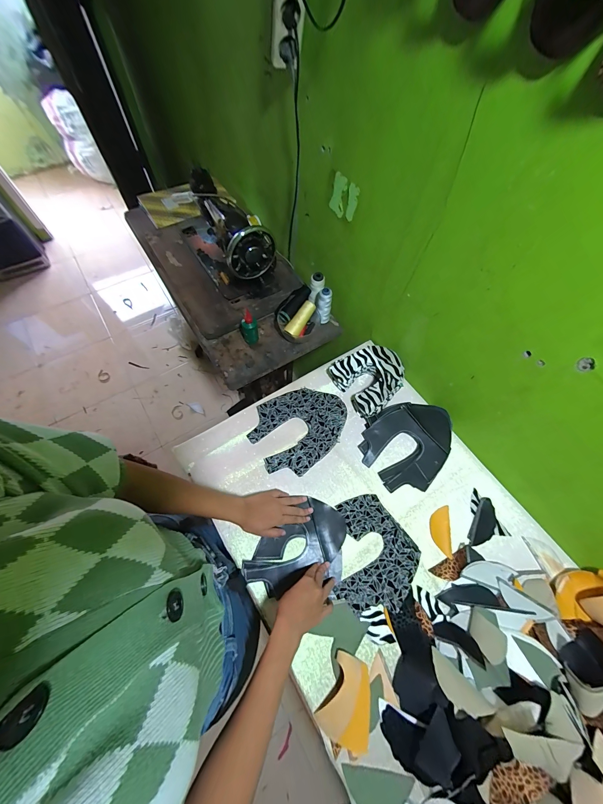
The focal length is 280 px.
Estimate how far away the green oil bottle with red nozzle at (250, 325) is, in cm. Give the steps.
Opposite edges: (245, 309), (254, 345)
Actual size ≈ 10.4 cm
Apparent size = √((254 − 245)² + (345 − 309)²) = 37 px
Distance from the camera = focal length × actual size ÷ apparent size = 280 × 10.4 ÷ 37 = 78.7 cm
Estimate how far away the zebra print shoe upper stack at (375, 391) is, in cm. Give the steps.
Opposite edges: (337, 358), (380, 411)
Actual size ≈ 18.1 cm
Apparent size = √((380 − 337)² + (411 − 358)²) = 68 px
Distance from the camera = focal length × actual size ÷ apparent size = 280 × 18.1 ÷ 68 = 74.5 cm
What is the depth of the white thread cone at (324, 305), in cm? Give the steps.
Opposite edges: (325, 287), (322, 324)
Actual size ≈ 11.0 cm
Apparent size = √((325 − 322)² + (324 − 287)²) = 37 px
Distance from the camera = focal length × actual size ÷ apparent size = 280 × 11.0 ÷ 37 = 83.2 cm
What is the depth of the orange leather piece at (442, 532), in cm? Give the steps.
Opposite edges: (444, 505), (448, 558)
Actual size ≈ 11.9 cm
Apparent size = √((448 − 444)² + (558 − 505)²) = 53 px
Distance from the camera = focal length × actual size ÷ apparent size = 280 × 11.9 ÷ 53 = 62.9 cm
